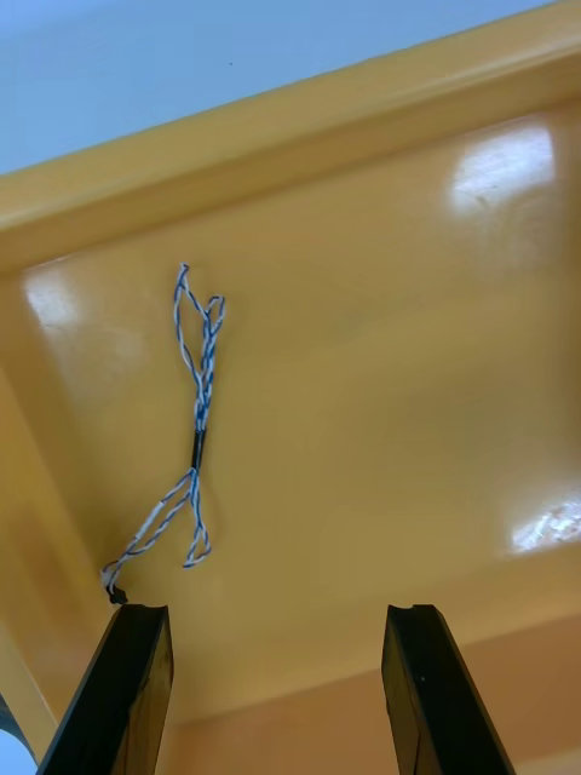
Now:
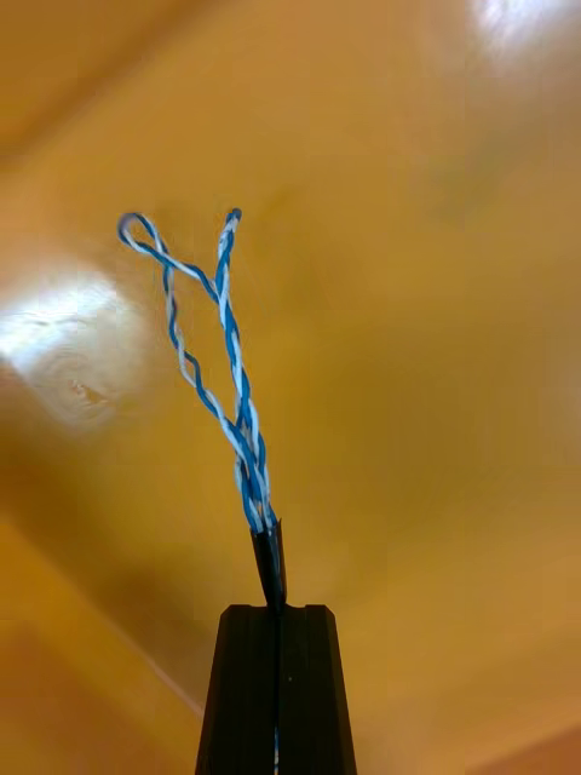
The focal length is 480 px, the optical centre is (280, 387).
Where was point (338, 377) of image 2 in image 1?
[259, 404]
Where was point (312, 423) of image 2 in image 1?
[238, 427]
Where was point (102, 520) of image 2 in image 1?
[93, 454]
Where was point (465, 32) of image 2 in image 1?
[363, 251]
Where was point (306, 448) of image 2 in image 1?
[230, 441]
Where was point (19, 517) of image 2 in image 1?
[40, 439]
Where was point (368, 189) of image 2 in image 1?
[300, 310]
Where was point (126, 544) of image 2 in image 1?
[102, 474]
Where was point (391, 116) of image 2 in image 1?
[319, 278]
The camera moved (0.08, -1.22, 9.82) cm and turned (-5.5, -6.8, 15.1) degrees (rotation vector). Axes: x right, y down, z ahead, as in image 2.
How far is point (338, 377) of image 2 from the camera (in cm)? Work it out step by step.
Same point in image 1: (259, 404)
Lens distortion: small
Corrected for the turn = (259, 404) rotated by (5.5, 6.8, -15.1) degrees = (315, 356)
Shift in x = 315 - 338 = -23 px
Pixels from centre = 315 - 280 = 35 px
Depth = (focal length × move right - pixels from centre × move ahead) / shift = (480 × 0.08 - 35 × 9.82) / (-23) = (38.4 - 343.7) / (-23) = -305.3 / (-23) = 13.3 cm
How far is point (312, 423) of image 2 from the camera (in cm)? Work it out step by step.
Same point in image 1: (238, 427)
Lens distortion: small
Corrected for the turn = (238, 427) rotated by (5.5, 6.8, -15.1) degrees = (300, 383)
Shift in y = 383 - 423 = -40 px
Pixels from centre = 383 - 387 = -4 px
Depth = (focal length × move down - pixels from centre × move ahead) / shift = (480 × (-1.22) - (-4) × 9.82) / (-40) = (-585.6 - (-39.28)) / (-40) = -546.32 / (-40) = 13.7 cm
